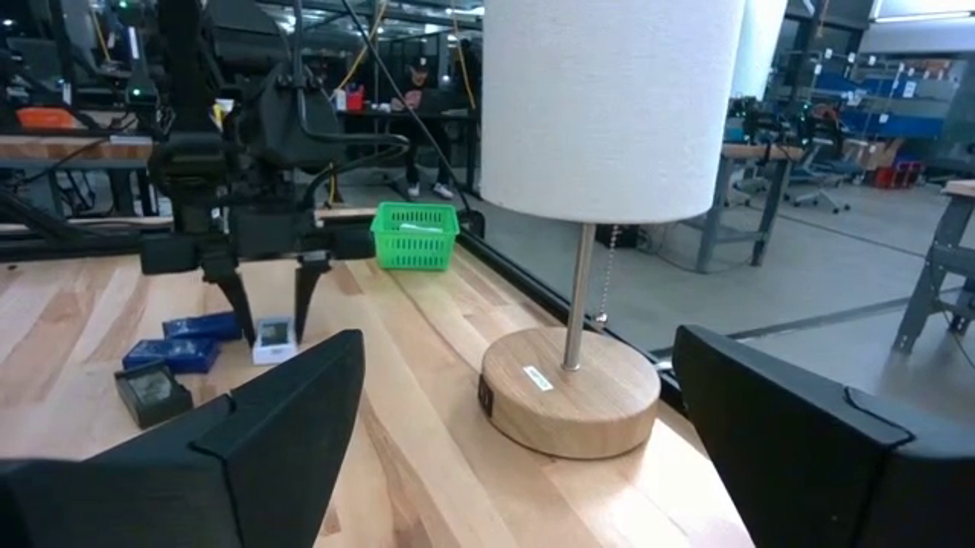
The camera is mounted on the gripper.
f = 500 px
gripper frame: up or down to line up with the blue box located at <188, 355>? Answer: down
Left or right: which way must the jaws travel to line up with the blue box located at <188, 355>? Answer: left
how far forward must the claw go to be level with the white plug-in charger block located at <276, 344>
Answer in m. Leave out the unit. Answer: 0.283
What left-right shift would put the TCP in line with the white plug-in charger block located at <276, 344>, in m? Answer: left by 0.190
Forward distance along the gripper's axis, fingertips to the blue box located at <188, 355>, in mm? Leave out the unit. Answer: 255
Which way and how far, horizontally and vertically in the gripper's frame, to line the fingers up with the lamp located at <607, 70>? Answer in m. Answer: right by 0.053, then up by 0.064
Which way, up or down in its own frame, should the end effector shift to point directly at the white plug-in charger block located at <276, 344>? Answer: down
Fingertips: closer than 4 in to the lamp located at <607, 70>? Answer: no
